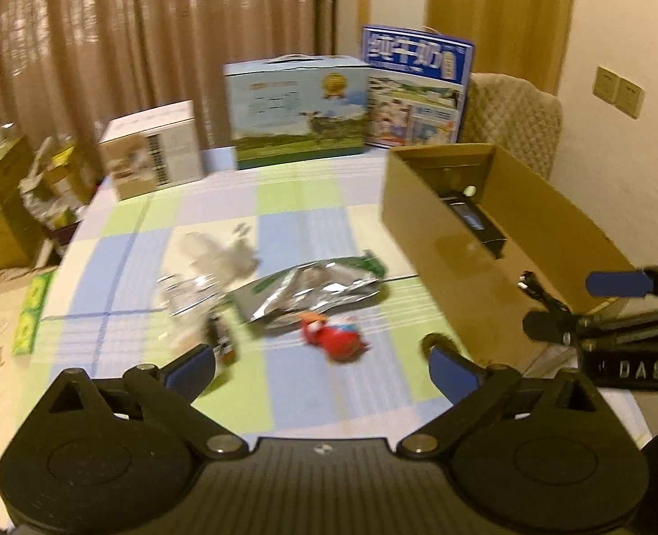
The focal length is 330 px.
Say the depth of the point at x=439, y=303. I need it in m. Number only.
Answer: 0.402
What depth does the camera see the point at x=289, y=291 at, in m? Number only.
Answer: 0.380
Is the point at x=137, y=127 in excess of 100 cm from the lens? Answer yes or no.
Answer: No
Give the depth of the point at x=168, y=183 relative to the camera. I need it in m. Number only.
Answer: 0.583
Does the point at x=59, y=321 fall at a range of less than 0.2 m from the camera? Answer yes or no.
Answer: No
